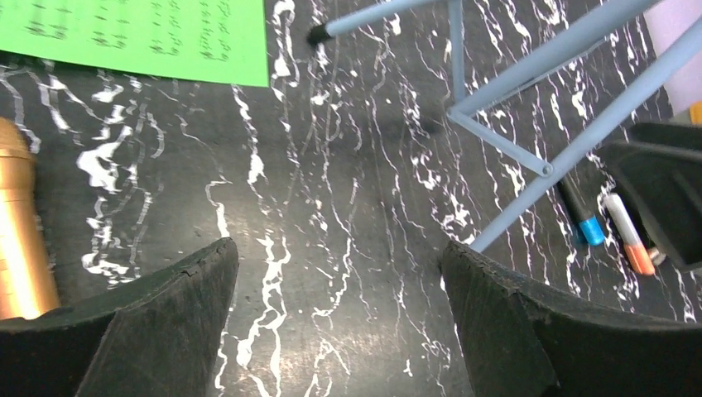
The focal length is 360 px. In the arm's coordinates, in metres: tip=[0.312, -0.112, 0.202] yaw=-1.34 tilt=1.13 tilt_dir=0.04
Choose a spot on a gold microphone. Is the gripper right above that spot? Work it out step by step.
Gold microphone: pixel (27, 285)
Going straight down, the gripper lands at: (262, 263)
Offset right in the image ≈ -0.159 m
Offset up in the image ≈ -0.019 m
Image right, in the arm's axes = (cos(yaw), sin(yaw)) = (cos(-1.34), sin(-1.34)) = (0.229, -0.973)
Image up, in the arm's axes = (-sin(yaw), cos(yaw)) = (0.973, 0.229)
Move = offset right × image right + offset up × image up = -0.159 × (0.229, -0.973) + (-0.019) × (0.973, 0.229) = (-0.055, 0.150) m
Target = tip + move = (0.312, -0.112) + (-0.055, 0.150) = (0.257, 0.038) m
Distance to move = √((-0.055)² + 0.150²) = 0.160 m
Lined up (within 0.02 m)? 0.160 ≥ 0.02, so no
